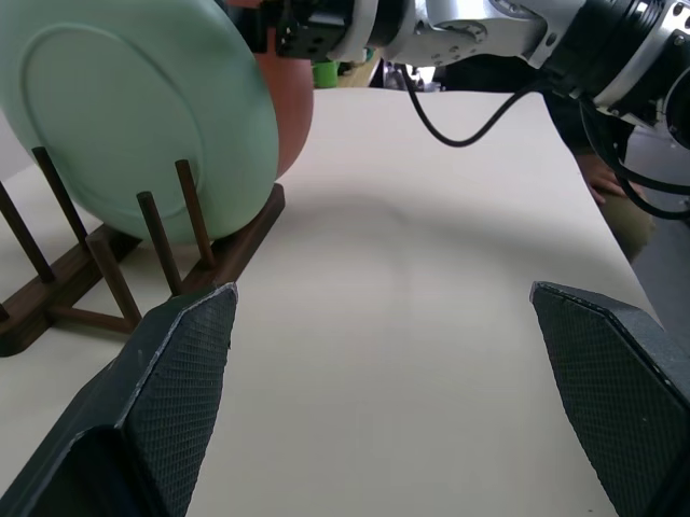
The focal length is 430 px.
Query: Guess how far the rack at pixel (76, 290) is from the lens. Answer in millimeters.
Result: Around 295 millimeters.
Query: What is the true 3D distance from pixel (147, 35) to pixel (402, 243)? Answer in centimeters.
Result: Looks like 22 centimeters.
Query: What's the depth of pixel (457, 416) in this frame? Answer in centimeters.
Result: I'd say 21 centimeters.
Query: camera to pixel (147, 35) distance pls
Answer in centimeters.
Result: I'd say 21 centimeters.
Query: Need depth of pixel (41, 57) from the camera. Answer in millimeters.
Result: Close to 232 millimeters.
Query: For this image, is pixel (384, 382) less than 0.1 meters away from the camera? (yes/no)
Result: no
